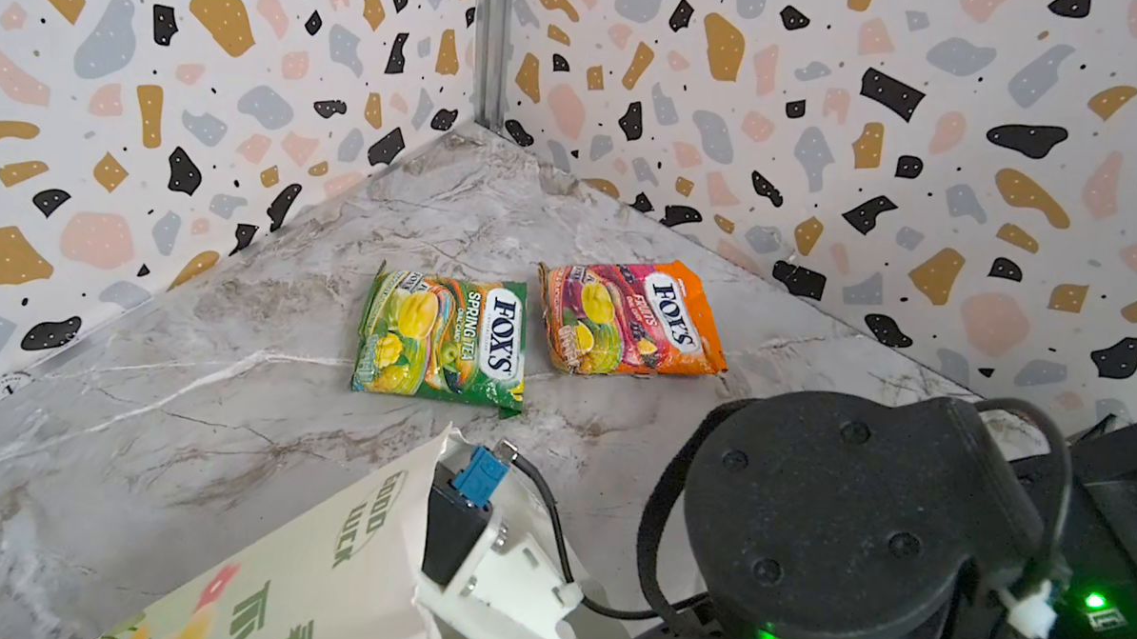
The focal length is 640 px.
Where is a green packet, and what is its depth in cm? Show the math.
Pixel: (440, 329)
Edges: (361, 324), (522, 349)
Size in pixels = √((522 - 361)² + (349 - 324)²) = 163 px
Physical size ≈ 13.9 cm
Distance from the camera = focal length · physical size / size in pixels = 640 · 13.9 / 163 = 54.6 cm
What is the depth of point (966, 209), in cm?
57.8
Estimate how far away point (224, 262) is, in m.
0.65
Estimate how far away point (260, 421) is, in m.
0.52
